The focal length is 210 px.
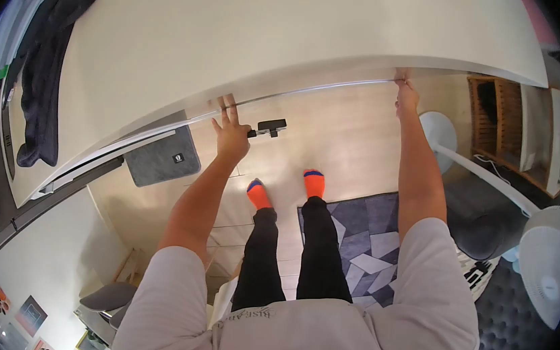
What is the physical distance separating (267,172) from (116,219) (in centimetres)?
123.0

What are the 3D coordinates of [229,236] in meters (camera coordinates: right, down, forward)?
(-0.315, 0.384, 1.239)

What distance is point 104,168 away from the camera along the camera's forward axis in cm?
84.5

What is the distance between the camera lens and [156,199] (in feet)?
3.754

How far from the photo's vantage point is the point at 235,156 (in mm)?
454

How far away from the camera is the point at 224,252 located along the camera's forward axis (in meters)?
1.199

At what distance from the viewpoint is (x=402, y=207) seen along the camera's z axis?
308 mm

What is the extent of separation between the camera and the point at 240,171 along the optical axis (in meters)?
1.043

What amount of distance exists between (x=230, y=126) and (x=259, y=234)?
52.5 centimetres

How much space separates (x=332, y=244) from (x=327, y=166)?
42.1 centimetres

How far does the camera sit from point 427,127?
811 millimetres

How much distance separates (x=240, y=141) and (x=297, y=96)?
527 mm

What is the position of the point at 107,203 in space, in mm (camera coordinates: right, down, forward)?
(-1305, 205, 1153)

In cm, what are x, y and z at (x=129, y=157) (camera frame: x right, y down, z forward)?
(-94.0, -11.9, 105.5)

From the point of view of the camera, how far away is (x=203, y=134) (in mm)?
1033

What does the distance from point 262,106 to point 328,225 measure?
0.593m

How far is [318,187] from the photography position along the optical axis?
3.356 feet

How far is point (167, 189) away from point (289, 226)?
766mm

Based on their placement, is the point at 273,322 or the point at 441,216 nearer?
the point at 273,322
